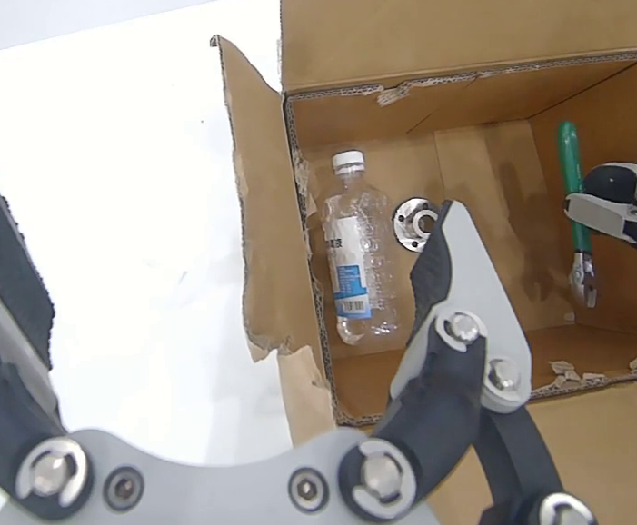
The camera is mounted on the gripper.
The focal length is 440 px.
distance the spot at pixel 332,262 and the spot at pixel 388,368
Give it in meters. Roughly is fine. approx 0.11m
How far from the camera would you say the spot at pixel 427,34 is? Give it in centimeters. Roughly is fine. 30cm or so.
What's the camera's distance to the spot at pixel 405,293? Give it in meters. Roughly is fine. About 0.49m.
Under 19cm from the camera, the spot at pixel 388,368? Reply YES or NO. NO.
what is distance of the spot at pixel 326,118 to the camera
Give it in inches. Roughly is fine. Somewhere near 15in.
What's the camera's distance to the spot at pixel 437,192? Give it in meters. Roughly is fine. The camera is 0.50m from the spot at pixel 437,192.
